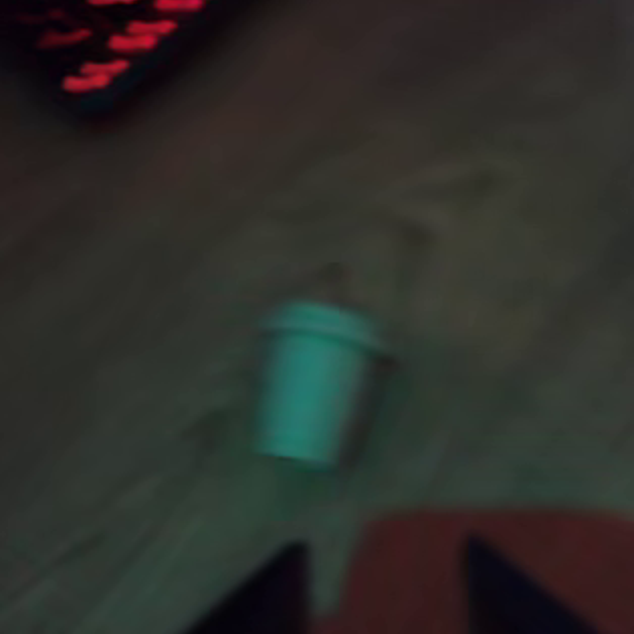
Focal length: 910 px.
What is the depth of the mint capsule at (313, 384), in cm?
26.1
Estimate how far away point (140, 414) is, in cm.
30.0
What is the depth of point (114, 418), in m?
0.30
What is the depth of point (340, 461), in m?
0.27
